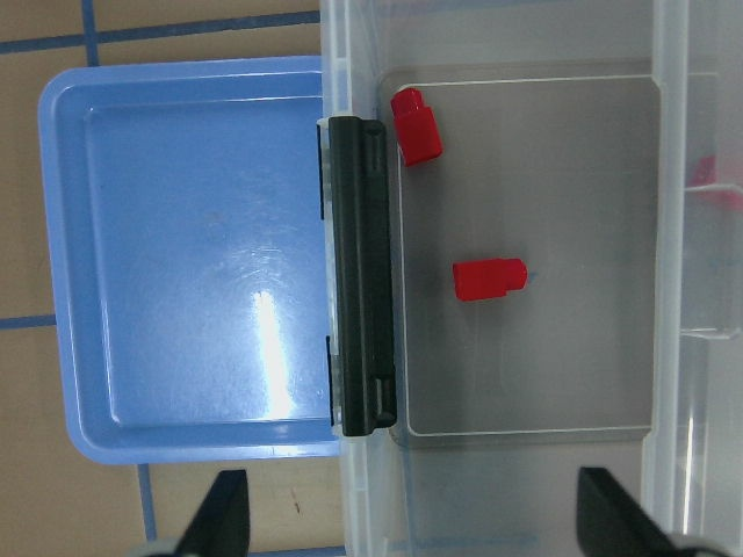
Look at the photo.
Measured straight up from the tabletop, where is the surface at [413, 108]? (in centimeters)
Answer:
2.9 cm.
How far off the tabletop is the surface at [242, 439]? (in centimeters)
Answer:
1.8 cm.
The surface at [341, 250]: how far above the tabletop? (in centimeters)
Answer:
17.0 cm.
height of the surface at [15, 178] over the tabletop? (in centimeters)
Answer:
0.0 cm.
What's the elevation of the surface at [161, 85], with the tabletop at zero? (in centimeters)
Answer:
2.2 cm.
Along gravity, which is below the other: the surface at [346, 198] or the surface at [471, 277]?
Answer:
The surface at [471, 277].
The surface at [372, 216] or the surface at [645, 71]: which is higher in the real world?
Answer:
The surface at [372, 216].
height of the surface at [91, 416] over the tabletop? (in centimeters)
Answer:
1.9 cm.
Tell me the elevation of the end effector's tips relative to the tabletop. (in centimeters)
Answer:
31.4 cm.
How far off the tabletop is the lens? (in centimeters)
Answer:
47.0 cm.
